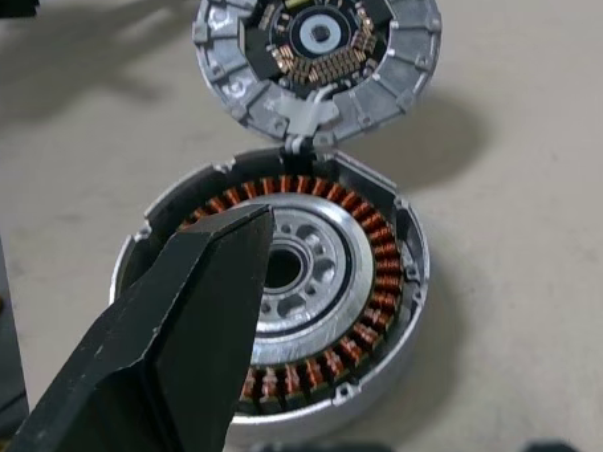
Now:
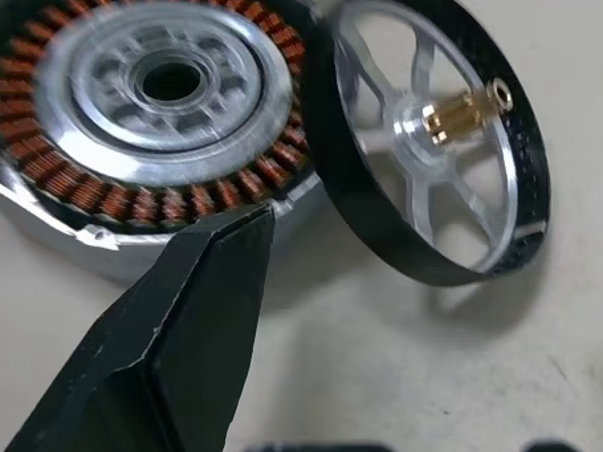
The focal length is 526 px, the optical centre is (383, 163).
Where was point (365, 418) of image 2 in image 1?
out of view
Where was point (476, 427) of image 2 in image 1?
out of view
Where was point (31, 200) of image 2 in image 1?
hidden
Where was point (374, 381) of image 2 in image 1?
out of view
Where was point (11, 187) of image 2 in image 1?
hidden
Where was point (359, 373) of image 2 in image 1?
out of view
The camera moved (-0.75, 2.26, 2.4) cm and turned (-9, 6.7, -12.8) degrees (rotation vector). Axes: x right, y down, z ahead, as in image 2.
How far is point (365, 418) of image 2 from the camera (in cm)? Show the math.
In image 1: out of view, so can't triangulate
Estimated depth ≈ 12.5 cm
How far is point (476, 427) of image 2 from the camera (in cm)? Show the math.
In image 1: out of view, so can't triangulate
Estimated depth ≈ 13.0 cm
